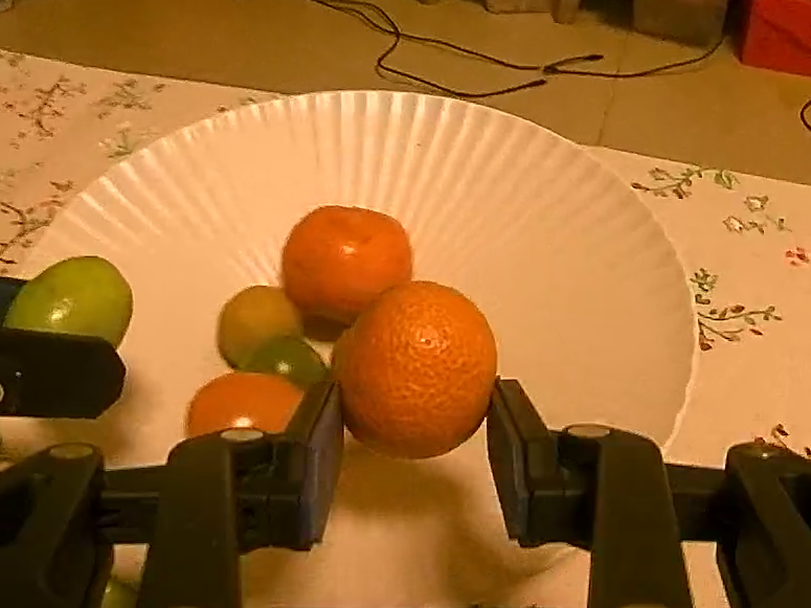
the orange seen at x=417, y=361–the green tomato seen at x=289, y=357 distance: 91 millimeters
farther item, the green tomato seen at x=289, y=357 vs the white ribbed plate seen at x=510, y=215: the white ribbed plate
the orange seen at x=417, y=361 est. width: 31 millimeters
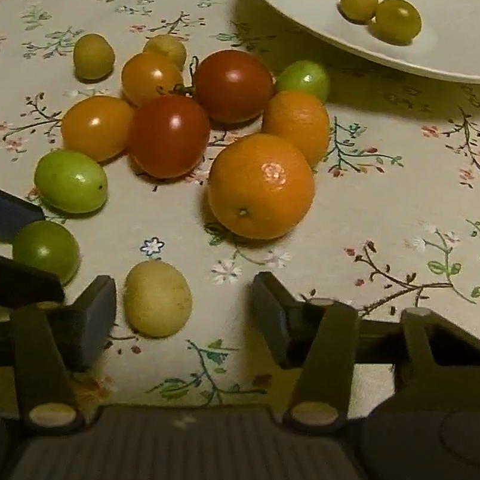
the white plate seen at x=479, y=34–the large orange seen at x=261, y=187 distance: 225 millimeters
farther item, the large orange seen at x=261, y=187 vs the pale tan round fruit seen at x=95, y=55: the pale tan round fruit
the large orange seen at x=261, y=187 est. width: 42 millimeters
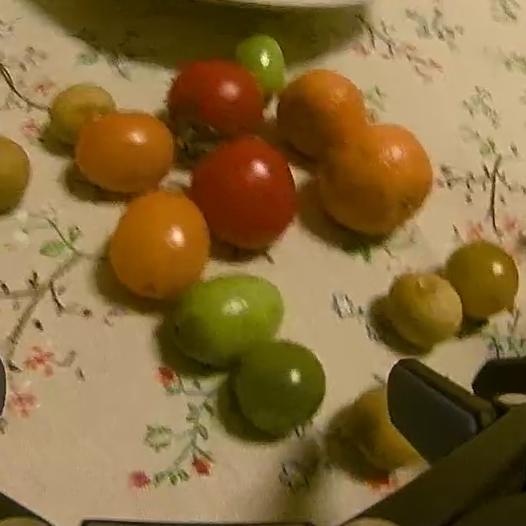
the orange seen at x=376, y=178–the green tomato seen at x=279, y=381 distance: 83 millimeters
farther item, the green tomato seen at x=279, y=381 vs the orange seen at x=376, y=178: the orange
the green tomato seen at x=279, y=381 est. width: 26 millimeters
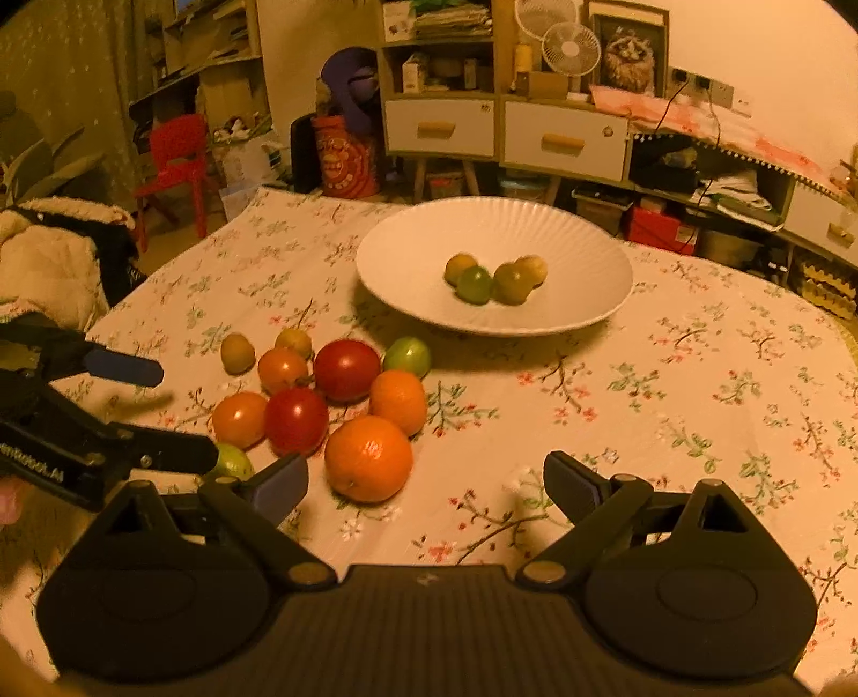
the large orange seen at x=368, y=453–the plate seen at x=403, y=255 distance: 193 millimeters
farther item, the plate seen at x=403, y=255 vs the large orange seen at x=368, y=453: the plate
